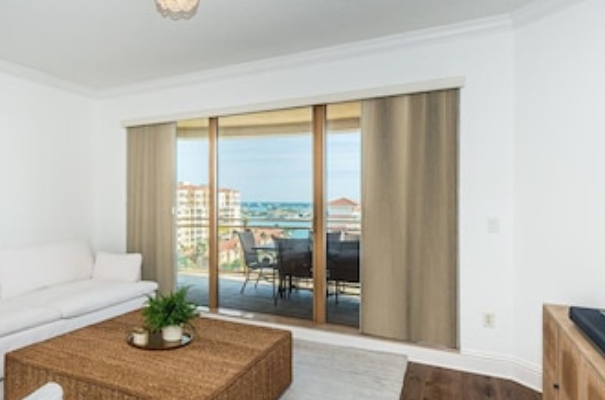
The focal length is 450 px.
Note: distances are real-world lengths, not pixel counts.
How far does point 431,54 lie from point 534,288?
74.7 inches

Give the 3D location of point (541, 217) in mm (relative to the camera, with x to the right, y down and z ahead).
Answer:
(1547, 150, 3478)

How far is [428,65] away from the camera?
390 cm

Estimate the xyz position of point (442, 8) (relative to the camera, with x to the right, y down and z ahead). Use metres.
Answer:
(0.88, -1.29, 3.49)

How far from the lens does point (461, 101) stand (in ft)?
12.6

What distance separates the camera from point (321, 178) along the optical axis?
4.28m

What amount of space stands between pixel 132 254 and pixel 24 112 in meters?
1.82

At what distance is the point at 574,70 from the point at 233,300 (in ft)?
11.0

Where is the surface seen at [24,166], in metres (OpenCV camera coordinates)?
(-2.81, -0.35, 4.03)

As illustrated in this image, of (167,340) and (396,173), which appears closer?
(167,340)

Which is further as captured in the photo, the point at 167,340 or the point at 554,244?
the point at 554,244

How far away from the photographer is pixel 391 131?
3992 mm

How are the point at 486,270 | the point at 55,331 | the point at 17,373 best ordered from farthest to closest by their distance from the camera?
the point at 486,270, the point at 55,331, the point at 17,373

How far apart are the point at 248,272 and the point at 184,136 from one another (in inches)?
64.4

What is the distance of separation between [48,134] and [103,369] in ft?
10.6

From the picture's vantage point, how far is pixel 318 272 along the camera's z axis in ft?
14.0

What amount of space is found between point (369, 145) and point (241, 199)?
139 cm

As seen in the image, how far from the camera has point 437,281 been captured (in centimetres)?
383

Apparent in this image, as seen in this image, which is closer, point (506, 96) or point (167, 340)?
point (167, 340)

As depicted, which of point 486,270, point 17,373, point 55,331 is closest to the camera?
point 17,373

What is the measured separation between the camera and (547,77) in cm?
349

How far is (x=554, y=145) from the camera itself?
342cm

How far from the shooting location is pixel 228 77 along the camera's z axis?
4470 millimetres
